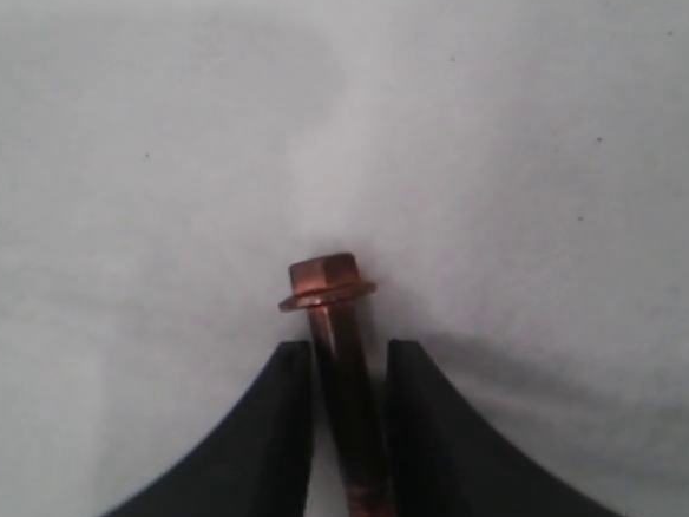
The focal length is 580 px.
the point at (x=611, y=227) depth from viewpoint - 5.1 in
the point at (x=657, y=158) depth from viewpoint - 5.1 in
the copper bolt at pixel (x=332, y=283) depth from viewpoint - 4.5 in
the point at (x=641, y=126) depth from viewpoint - 5.2 in
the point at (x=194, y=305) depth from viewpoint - 5.4 in
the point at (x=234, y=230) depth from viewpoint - 5.4 in
